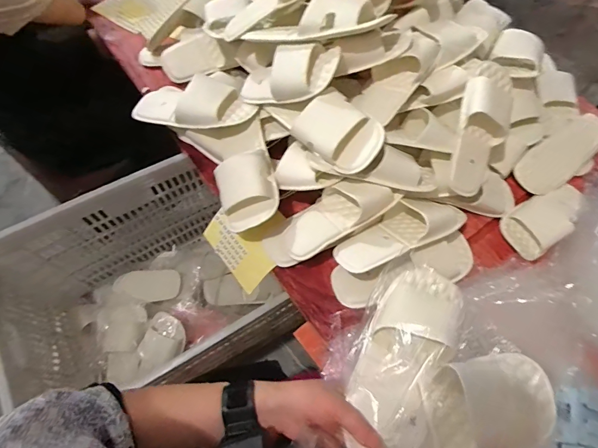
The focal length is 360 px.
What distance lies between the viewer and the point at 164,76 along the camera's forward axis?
35.94 inches

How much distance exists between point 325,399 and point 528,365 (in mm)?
244

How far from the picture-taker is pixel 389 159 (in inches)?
23.60

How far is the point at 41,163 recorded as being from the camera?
1.20 m

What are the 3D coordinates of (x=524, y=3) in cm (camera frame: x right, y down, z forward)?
(144.5, -141.4, 221.5)

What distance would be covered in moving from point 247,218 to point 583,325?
1.989ft

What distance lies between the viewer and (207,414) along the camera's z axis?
40.8 cm

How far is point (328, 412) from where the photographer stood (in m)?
0.39

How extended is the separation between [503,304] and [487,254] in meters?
0.12

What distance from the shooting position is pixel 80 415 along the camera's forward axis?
328 mm

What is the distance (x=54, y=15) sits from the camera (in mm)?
805

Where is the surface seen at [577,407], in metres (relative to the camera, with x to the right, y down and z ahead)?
(0.439, 0.289, 0.540)

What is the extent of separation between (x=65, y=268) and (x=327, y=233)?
0.82 meters

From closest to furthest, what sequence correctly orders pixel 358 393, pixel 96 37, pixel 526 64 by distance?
pixel 358 393
pixel 526 64
pixel 96 37

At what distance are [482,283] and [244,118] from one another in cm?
54.5

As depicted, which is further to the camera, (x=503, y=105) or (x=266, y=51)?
(x=266, y=51)

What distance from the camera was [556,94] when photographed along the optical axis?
0.89 metres

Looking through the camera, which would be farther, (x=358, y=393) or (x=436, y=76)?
(x=436, y=76)

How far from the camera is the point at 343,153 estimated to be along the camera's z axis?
61.5cm

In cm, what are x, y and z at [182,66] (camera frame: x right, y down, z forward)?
(-28.0, -38.0, 88.4)

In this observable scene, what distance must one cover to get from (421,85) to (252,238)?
0.43m

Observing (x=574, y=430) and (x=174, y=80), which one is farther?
(x=174, y=80)

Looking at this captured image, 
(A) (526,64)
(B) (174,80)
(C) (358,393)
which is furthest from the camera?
(B) (174,80)
